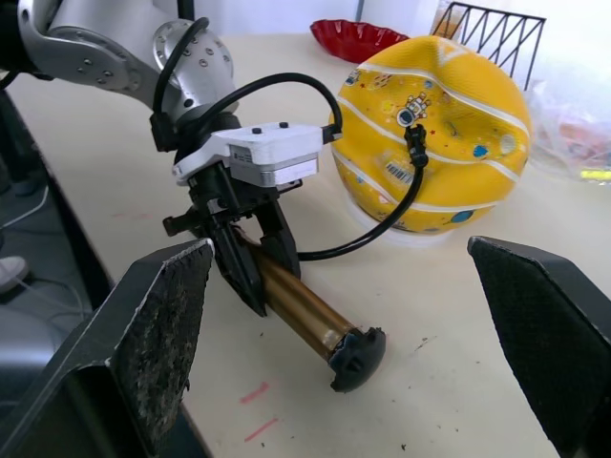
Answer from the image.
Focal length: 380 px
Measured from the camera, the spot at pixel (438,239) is 36 centimetres away.
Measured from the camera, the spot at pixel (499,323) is 9 centimetres away.
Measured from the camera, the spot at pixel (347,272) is 32 centimetres away.
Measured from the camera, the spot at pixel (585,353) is 6 centimetres away.
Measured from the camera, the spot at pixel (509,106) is 29 centimetres away.
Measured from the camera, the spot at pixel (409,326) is 29 centimetres away.
